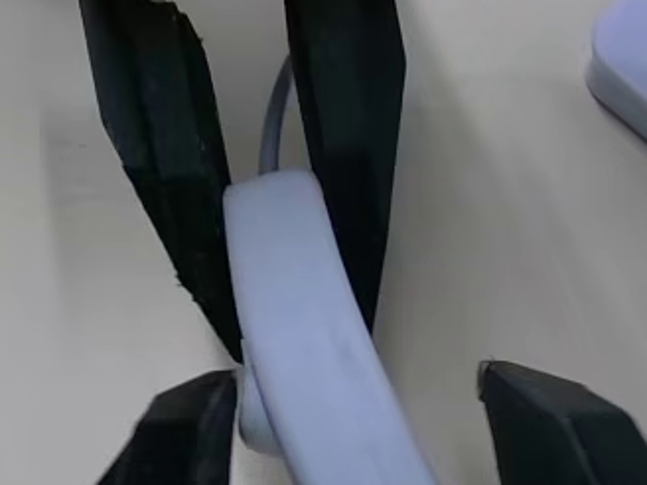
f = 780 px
(1) What's the range from the camera to the spot at pixel (381, 174), in mm?
Solution: The depth is 114 mm.
(2) Tell me the distance from the camera to the spot at pixel (58, 211). Use mm.
Solution: Close to 186 mm.
(3) Which one is deeper in the image, the spot at pixel (26, 223) or the spot at pixel (202, 267)?
Solution: The more distant is the spot at pixel (26, 223).
